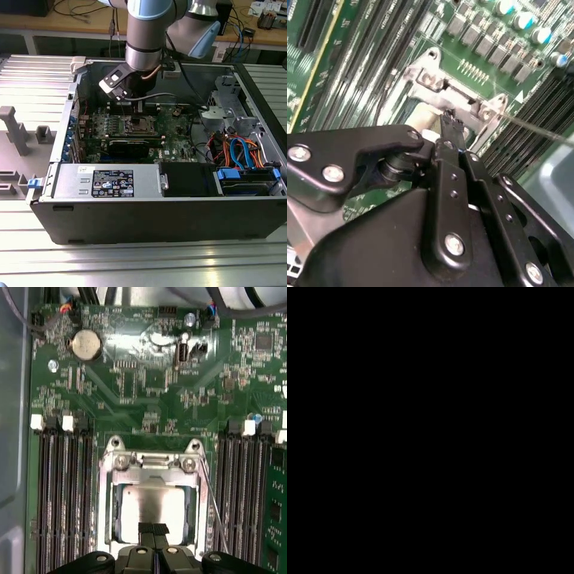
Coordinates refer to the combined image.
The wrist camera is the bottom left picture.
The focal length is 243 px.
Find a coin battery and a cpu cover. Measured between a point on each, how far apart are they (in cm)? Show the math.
Coin battery: at (85, 344), depth ≈ 16.4 cm
Cpu cover: at (154, 463), depth ≈ 16.4 cm
Offset in the image plane ≈ 9.3 cm
Depth offset = 16.4 - 16.4 = 0.0 cm
Total distance = √(offset in the image plane² + depth offset²) = √(9.3² + 0.0²) = 9.3 cm
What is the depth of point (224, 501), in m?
0.167
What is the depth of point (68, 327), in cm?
17.0
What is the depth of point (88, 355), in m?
0.165
